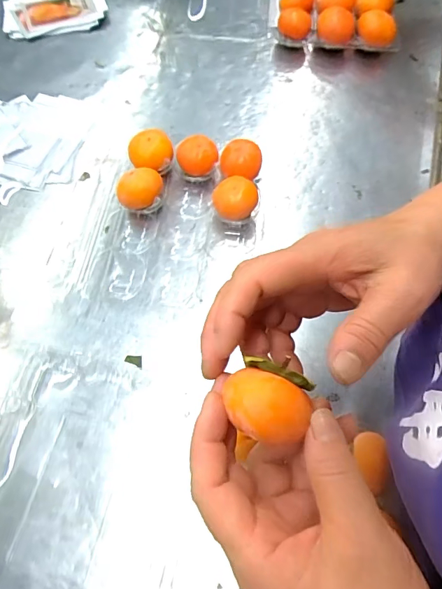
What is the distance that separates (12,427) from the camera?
371 millimetres

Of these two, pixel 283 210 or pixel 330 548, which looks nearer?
pixel 330 548

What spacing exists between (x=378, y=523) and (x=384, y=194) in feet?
1.299

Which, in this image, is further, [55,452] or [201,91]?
[201,91]

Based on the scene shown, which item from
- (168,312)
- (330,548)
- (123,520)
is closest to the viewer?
(330,548)

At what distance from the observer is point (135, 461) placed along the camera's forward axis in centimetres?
36.8

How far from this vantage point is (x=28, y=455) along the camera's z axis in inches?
14.47

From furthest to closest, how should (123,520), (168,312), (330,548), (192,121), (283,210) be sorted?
(192,121), (283,210), (168,312), (123,520), (330,548)

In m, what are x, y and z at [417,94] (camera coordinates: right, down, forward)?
(0.261, -0.266, 0.554)

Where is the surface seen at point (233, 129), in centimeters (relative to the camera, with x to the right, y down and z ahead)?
(1.6, -21.0, 52.8)

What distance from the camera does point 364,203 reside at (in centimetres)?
47.9

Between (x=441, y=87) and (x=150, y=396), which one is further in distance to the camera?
(x=441, y=87)

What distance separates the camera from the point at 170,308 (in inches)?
16.84

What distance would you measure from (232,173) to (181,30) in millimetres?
296

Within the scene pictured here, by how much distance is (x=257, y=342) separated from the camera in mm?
254

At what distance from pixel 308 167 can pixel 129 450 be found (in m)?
0.371

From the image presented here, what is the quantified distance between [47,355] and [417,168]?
463 millimetres

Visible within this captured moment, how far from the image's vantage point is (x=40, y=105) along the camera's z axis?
53.4cm

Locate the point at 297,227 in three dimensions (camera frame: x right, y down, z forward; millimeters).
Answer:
(86, -75, 469)

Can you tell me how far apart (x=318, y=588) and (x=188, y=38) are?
2.152 feet

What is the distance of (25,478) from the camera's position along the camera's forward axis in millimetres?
359

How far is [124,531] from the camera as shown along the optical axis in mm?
345

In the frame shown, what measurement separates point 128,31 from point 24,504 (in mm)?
633
